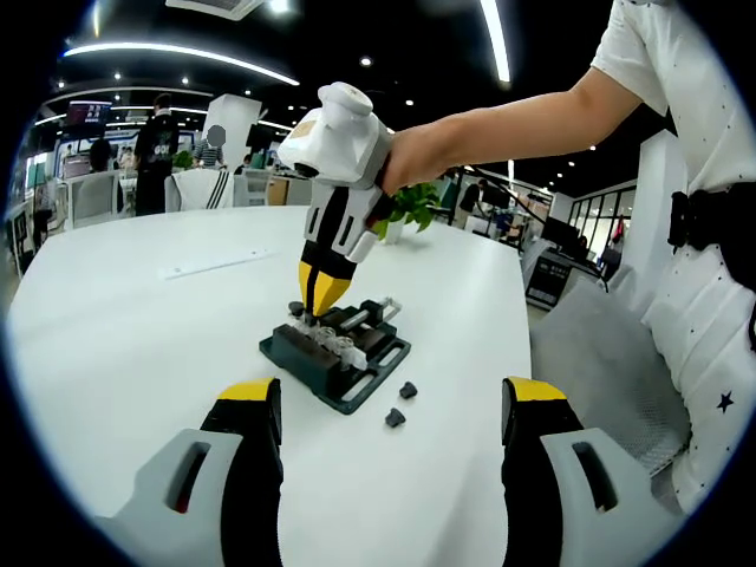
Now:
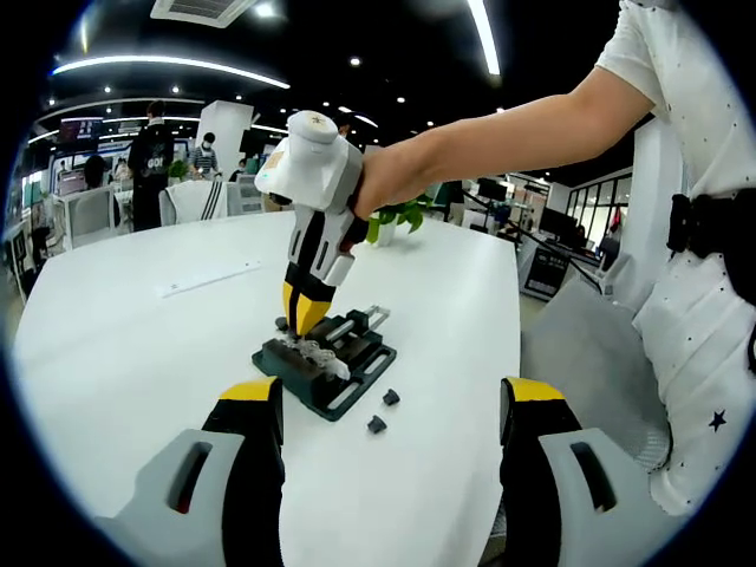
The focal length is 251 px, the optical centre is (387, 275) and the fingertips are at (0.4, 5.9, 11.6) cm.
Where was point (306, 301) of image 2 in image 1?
[326, 279]
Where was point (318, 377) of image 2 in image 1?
[334, 366]
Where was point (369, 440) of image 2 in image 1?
[385, 433]
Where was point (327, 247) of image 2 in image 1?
[352, 222]
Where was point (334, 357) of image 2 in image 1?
[352, 345]
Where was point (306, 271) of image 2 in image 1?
[327, 247]
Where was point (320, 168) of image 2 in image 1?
[353, 140]
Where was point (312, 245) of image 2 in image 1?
[333, 222]
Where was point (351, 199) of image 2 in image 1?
[380, 174]
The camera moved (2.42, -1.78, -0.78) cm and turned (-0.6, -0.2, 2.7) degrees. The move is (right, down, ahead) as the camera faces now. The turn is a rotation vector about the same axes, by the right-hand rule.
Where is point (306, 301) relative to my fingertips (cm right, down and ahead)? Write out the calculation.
Same point in image 1: (326, 279)
Lens distortion: too large to triangulate
Depth: about 22.7 cm
Right of the camera: about -7.6 cm
Down from the camera: about 2.5 cm
From the fingertips = (right, down, depth) - fingertips = (-7.6, 2.5, 22.7) - (0.4, 5.9, 11.6) = (-8.0, -3.4, 11.1) cm
Between the fingers? no
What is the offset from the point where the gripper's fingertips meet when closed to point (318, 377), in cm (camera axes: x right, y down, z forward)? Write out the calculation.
Same point in image 1: (334, 366)
Lens distortion: too large to triangulate
Depth: about 22.5 cm
Right of the camera: about -6.7 cm
Down from the camera: about 10.0 cm
From the fingertips = (right, down, depth) - fingertips = (-6.7, 10.0, 22.5) - (0.4, 5.9, 11.6) = (-7.1, 4.1, 10.9) cm
Between the fingers? no
